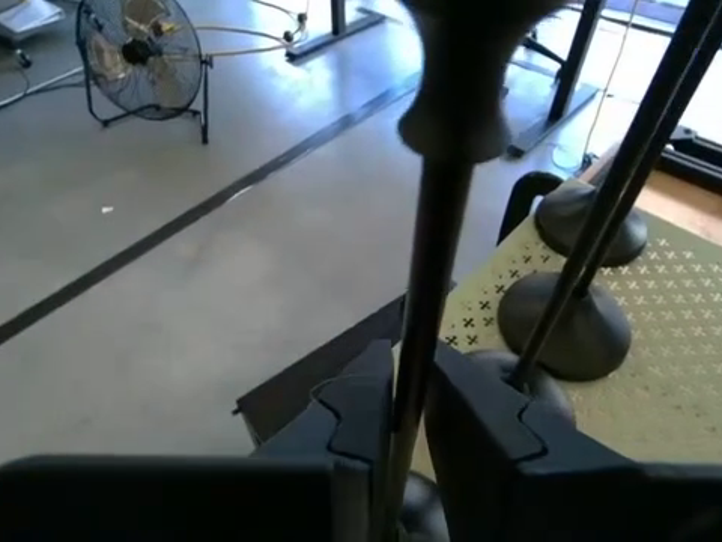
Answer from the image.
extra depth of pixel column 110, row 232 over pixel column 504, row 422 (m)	1.6
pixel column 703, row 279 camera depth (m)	0.3
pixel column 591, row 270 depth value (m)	0.2
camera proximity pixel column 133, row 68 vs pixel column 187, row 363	pixel column 187, row 363
